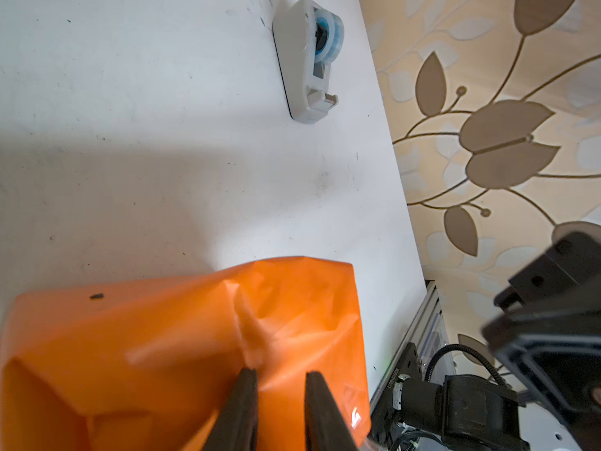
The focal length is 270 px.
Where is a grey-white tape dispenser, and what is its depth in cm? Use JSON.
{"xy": [307, 58], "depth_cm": 30.8}
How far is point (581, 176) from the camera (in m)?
0.461
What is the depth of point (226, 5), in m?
0.280
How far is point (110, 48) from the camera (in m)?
0.195
